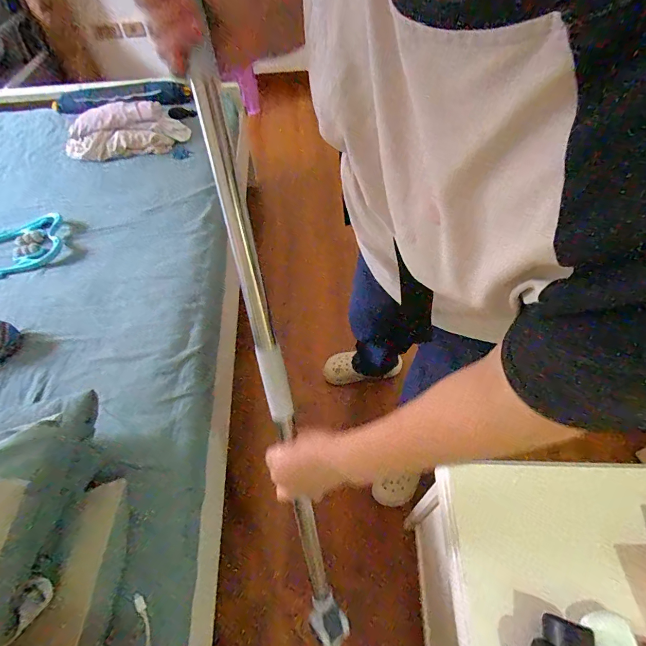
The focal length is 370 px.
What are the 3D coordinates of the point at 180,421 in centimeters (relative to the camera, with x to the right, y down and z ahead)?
(-26.6, 18.4, 70.0)

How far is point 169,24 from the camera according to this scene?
31.4 cm

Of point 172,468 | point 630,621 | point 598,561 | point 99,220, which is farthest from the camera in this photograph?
point 99,220

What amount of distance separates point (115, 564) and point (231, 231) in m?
0.506

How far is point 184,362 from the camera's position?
777 mm

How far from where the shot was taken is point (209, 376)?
794mm

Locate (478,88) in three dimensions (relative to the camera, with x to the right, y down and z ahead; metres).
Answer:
(0.065, -0.098, 0.156)

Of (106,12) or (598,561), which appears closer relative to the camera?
(598,561)

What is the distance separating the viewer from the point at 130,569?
1.788ft

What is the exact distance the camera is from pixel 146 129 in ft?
4.200

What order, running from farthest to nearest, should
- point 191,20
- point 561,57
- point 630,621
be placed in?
point 630,621 > point 191,20 > point 561,57

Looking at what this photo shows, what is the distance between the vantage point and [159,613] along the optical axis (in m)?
0.547

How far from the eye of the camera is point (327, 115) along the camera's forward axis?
26.9 cm

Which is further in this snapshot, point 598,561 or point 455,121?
point 598,561

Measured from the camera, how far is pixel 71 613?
470 millimetres

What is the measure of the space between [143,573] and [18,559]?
0.175 meters

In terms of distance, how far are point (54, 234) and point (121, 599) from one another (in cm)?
87.2

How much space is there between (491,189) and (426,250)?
0.248ft

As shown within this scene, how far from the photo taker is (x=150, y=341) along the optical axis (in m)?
0.803

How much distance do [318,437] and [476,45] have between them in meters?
0.376

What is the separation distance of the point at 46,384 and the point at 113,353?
5.11 inches

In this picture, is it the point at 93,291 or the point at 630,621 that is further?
the point at 93,291

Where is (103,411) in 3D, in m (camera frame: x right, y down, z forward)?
(-0.401, 0.161, 0.684)
